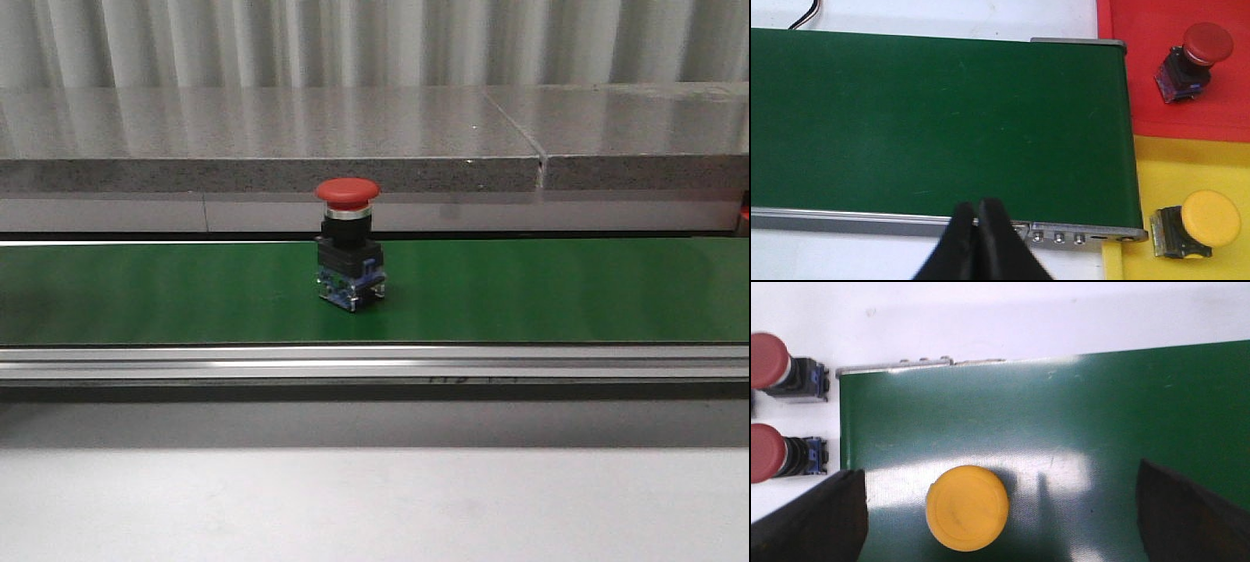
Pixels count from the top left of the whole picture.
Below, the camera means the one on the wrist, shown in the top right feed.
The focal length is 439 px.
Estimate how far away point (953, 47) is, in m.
0.358
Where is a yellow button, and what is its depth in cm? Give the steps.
Location: (1199, 225)
Edges: (1196, 240), (1226, 196)
Apparent span = √((1226 − 1196)² + (240 − 196)²) = 53 px
True span ≈ 3.8 cm
Depth = focal length × true span ÷ apparent span = 439 × 3.8 ÷ 53 = 31.5 cm
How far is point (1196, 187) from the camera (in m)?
0.380
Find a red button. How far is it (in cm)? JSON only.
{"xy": [1193, 59], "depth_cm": 36.0}
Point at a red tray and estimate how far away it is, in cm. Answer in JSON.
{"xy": [1139, 1], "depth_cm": 47.1}
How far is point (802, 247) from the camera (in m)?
0.358
